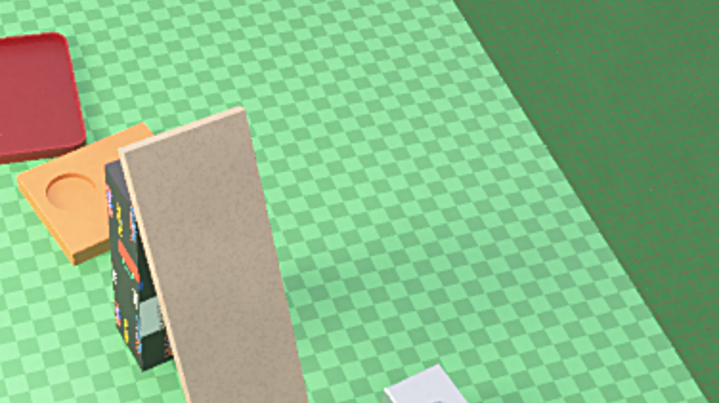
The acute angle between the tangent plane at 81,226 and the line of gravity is 90 degrees.
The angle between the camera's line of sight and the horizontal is 49 degrees.
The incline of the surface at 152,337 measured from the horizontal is 90 degrees.
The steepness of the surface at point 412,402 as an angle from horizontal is 1 degree.
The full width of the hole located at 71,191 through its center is 40 mm.
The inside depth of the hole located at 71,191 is 6 mm.
